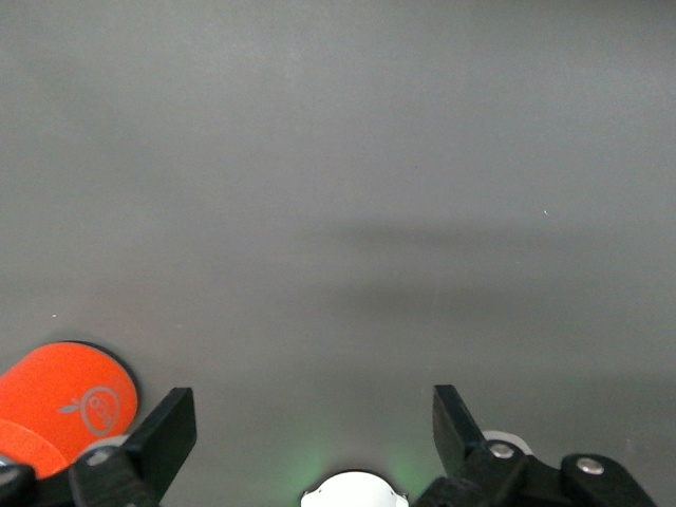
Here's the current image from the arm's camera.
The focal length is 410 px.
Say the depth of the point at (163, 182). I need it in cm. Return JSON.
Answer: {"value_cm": 54.3}
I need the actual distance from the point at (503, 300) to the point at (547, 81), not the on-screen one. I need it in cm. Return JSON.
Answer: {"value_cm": 29.8}
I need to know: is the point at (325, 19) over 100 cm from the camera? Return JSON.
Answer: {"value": false}
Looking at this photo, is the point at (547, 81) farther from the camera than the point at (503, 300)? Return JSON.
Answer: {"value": false}
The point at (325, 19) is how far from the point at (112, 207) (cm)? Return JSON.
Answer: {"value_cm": 37.0}
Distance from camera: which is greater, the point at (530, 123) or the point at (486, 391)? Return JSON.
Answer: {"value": "point at (486, 391)"}
